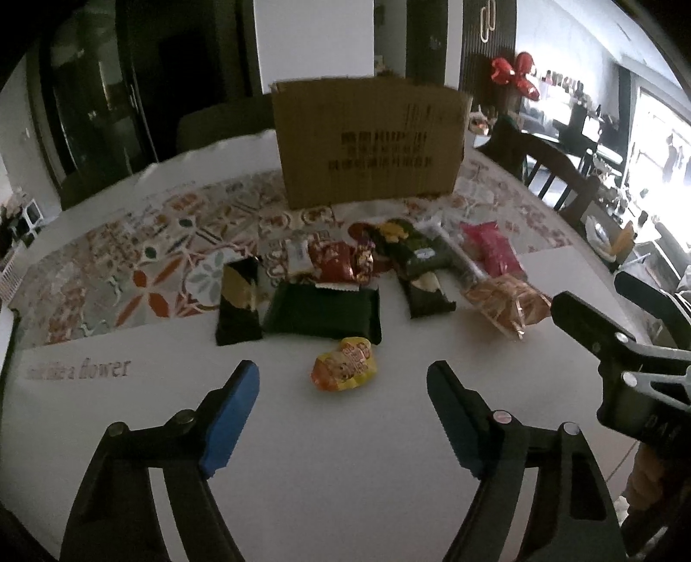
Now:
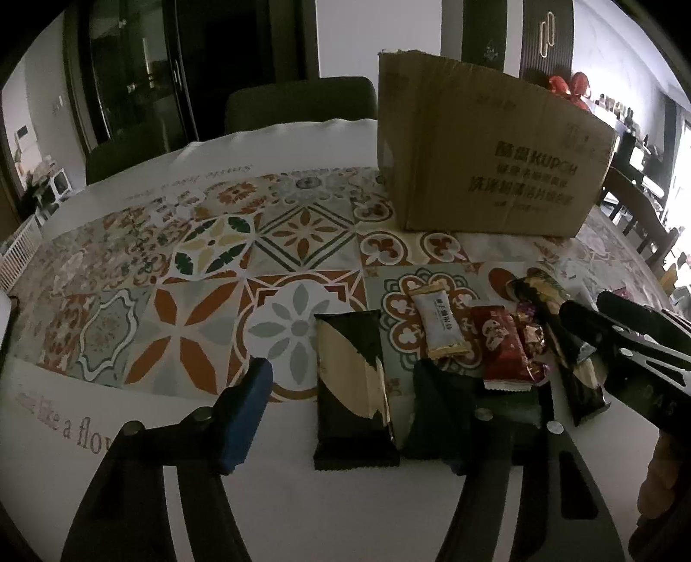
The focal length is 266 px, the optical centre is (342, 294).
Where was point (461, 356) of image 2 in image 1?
[309, 275]
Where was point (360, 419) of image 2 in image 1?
[239, 310]
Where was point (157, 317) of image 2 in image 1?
[134, 285]
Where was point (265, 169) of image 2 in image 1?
[205, 182]
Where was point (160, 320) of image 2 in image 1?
[137, 287]
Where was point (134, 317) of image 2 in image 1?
[119, 289]
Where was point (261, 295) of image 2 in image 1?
[197, 260]
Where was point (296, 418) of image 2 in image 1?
[209, 320]
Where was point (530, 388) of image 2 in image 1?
[357, 289]
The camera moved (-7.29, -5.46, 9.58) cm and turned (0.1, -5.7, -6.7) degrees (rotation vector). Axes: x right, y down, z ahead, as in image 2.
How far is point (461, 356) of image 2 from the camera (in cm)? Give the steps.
In image 1: (309, 275)
Lens distortion: too large to triangulate
Depth by eye ~ 14.7 cm
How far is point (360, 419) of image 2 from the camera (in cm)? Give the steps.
In image 1: (239, 310)
Lens distortion: too large to triangulate
Depth by eye ~ 11.7 cm
